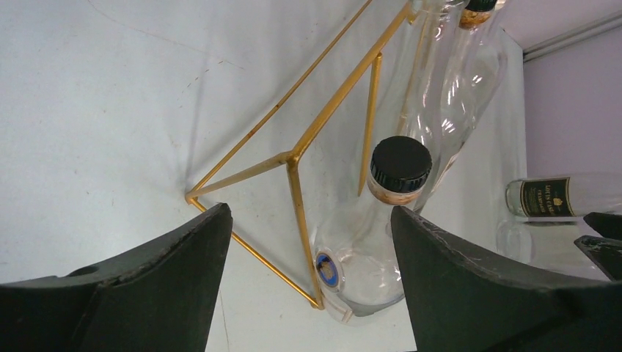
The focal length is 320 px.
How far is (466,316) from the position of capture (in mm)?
78

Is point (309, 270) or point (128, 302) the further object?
point (309, 270)

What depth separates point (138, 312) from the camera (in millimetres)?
73

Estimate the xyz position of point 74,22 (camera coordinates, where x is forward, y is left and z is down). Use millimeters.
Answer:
(266, 203, -131)

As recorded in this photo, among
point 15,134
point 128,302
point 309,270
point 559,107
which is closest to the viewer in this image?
point 128,302

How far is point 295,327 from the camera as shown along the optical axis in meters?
0.35

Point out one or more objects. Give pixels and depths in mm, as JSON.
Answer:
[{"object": "black cap", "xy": [400, 163], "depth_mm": 151}]

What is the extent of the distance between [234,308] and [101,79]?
24.5 centimetres

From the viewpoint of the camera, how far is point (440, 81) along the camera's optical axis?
0.21 metres

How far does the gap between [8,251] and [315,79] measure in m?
0.34

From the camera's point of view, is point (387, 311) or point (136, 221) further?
point (387, 311)

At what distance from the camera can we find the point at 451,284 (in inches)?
3.39

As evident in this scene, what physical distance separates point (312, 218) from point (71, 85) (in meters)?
0.27

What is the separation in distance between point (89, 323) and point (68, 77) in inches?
11.08

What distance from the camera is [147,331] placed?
0.252 ft

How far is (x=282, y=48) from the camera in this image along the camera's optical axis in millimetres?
385

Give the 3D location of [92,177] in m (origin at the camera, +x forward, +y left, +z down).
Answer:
(0.261, 0.184, 0.001)

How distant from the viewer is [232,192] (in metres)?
0.33
